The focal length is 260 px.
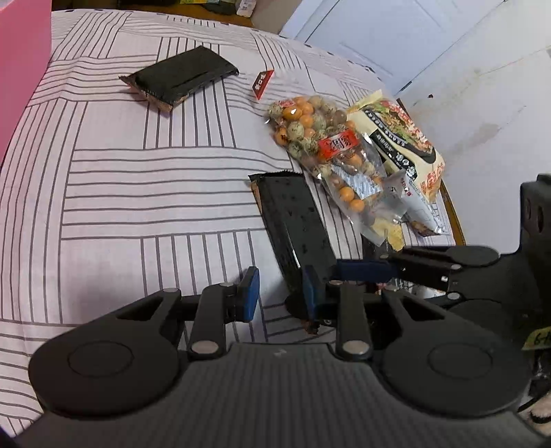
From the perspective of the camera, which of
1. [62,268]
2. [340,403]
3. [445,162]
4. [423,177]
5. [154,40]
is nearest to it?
[340,403]

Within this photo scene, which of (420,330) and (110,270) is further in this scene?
(110,270)

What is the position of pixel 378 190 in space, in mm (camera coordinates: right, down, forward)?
(104, -23, 253)

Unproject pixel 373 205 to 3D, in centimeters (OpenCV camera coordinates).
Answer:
(9.5, -0.7, 24.7)

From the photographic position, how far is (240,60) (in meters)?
0.278

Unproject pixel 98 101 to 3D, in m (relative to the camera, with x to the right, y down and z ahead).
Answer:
(-0.158, -0.098, 0.170)

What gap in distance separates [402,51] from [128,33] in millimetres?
1492

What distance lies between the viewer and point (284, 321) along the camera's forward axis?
170 mm

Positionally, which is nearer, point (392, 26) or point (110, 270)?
point (110, 270)

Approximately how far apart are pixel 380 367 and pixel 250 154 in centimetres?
19.4

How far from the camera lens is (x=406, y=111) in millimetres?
1522

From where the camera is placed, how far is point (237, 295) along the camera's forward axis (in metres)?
0.108

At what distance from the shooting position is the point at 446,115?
1.259 metres

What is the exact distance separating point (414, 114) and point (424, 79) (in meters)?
0.259

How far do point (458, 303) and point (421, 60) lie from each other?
169.1cm

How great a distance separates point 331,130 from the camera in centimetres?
25.1

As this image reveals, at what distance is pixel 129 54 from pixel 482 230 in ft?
5.269

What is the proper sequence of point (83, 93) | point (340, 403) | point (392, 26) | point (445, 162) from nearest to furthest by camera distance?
1. point (340, 403)
2. point (83, 93)
3. point (392, 26)
4. point (445, 162)

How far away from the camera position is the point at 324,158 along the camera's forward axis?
23.5cm

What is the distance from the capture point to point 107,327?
6.0cm

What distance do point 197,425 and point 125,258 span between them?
0.133 m

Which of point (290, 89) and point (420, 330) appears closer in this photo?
point (420, 330)

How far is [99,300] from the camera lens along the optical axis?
4.77 inches
